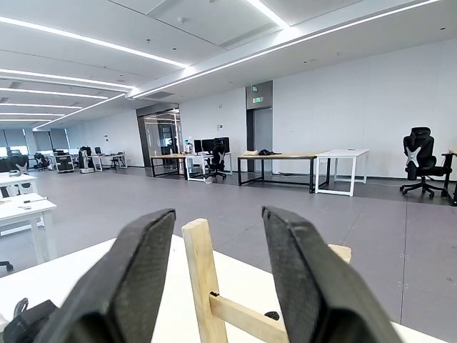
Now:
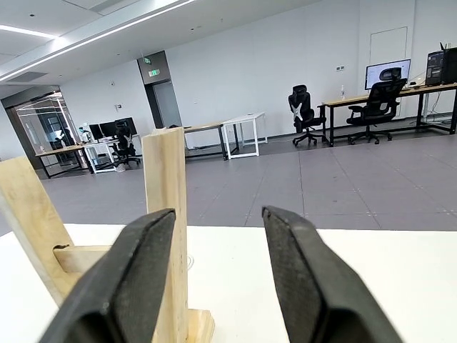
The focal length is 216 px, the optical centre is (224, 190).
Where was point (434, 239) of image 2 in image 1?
out of view
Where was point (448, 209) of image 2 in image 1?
out of view
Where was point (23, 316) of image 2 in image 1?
hidden
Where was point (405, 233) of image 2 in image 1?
out of view
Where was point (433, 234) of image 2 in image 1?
out of view
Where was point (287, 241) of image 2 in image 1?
on the gripper
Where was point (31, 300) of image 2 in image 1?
hidden
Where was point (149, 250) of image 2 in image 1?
on the gripper
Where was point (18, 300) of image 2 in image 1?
hidden
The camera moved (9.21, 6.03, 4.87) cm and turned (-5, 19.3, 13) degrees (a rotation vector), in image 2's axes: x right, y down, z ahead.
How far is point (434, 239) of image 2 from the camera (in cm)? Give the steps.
Match in image 1: out of view, so can't triangulate
Depth ≈ 31.2 cm
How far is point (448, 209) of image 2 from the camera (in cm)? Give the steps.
Match in image 1: out of view, so can't triangulate
Depth ≈ 140.7 cm
